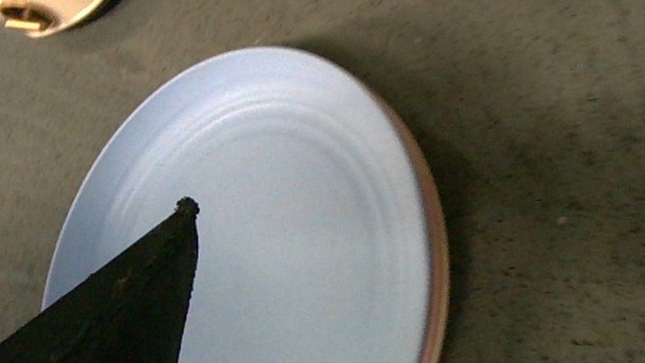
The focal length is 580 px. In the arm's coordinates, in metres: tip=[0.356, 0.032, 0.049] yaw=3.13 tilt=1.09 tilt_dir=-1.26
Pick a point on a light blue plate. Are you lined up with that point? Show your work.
Light blue plate: at (266, 237)
Spot straight below the gripper: (599, 317)
Gap right in the picture ~ -0.144 m
Gap up in the picture ~ 0.041 m
Picture right, in the arm's axes = (cos(yaw), sin(yaw)) = (cos(3.13), sin(3.13)) = (-1.000, 0.012)
Picture up, in the arm's axes = (-sin(yaw), cos(yaw)) = (-0.012, -1.000)
Move = gap right * picture right + gap up * picture up = -0.144 * (-1.000, 0.012) + 0.041 * (-0.012, -1.000) = (0.144, -0.043) m
Goal = tip + move = (0.356, 0.032) + (0.144, -0.043) = (0.500, -0.011) m
Distance to move = sqrt(0.144**2 + (-0.043)**2) = 0.150 m
Lined up (within 0.02 m)? 0.150 >= 0.02, so no
